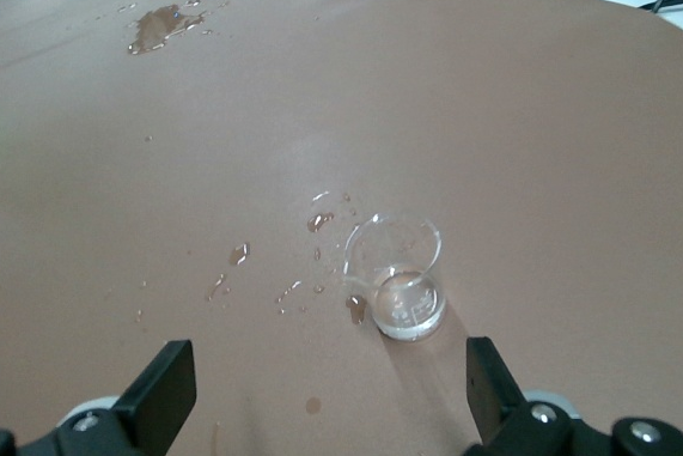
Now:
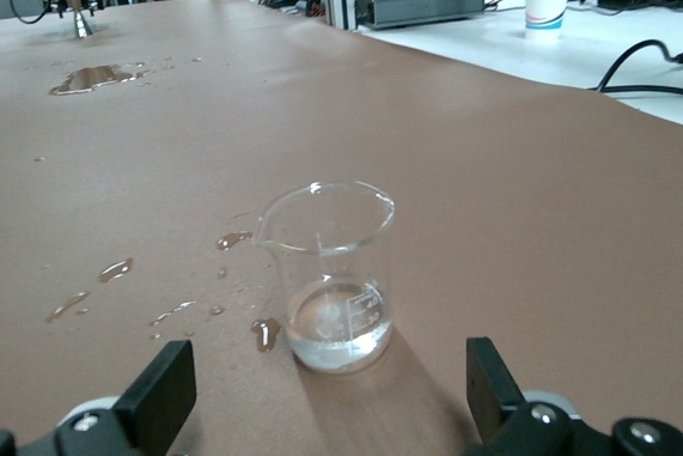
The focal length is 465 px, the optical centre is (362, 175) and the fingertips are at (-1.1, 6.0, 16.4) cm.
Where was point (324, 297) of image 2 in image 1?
[393, 282]
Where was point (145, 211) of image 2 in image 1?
[246, 193]
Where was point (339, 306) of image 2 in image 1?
[404, 298]
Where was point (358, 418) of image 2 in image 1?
[425, 374]
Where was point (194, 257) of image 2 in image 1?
[294, 240]
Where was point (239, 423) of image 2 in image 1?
[348, 378]
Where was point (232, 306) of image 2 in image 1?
[329, 285]
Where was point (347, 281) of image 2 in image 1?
[409, 268]
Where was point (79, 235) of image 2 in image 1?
[204, 220]
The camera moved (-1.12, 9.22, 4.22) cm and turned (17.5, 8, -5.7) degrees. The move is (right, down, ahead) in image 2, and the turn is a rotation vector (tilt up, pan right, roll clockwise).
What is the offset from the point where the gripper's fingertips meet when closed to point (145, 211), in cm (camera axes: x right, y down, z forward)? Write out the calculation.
Match in image 1: (246, 193)
Lens distortion: small
Without the rotation = (246, 193) rotated by (-17.5, -8, 5.7) degrees = (155, 329)
Parallax in y = 329 − 211 = 118 px
Pixels from centre = 329 − 175 = 154 px
Depth = (focal length × move down − pixels from centre × move ahead) ÷ parallax = (465 × 9.22 − 154 × 4.22) ÷ 118 = (4287.3 − 649.88) ÷ 118 = 3637.42 ÷ 118 = 30.8 cm
Right of the camera = (x − centre x) × depth ÷ focal length = (145 − 362) × 30.8 ÷ 465 = -14.4 cm
Down from the camera = (y − centre y) × depth ÷ focal length = (211 − 175) × 30.8 ÷ 465 = 2.4 cm
From the fingertips = (right, down, depth) − fingertips = (-14.4, 2.4, 30.8) − (-1.1, 6.0, 16.4) = (-13.3, -3.6, 14.4) cm
Between the fingers? no
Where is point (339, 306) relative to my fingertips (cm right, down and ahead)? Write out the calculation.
Match in image 1: (404, 298)
Lens distortion: small
Without the rotation = (404, 298) rotated by (-17.5, -8, 5.7) degrees = (318, 470)
Parallax in y = 470 − 306 = 164 px
Pixels from centre = 470 − 175 = 295 px
Depth = (focal length × move down − pixels from centre × move ahead) ÷ parallax = (465 × 9.22 − 295 × 4.22) ÷ 164 = (4287.3 − 1244.9) ÷ 164 = 3042.4 ÷ 164 = 18.6 cm
Right of the camera = (x − centre x) × depth ÷ focal length = (339 − 362) × 18.6 ÷ 465 = -0.9 cm
Down from the camera = (y − centre y) × depth ÷ focal length = (306 − 175) × 18.6 ÷ 465 = 5.2 cm
From the fingertips = (right, down, depth) − fingertips = (-0.9, 5.2, 18.6) − (-1.1, 6.0, 16.4) = (0.2, -0.8, 2.2) cm
Between the fingers? no
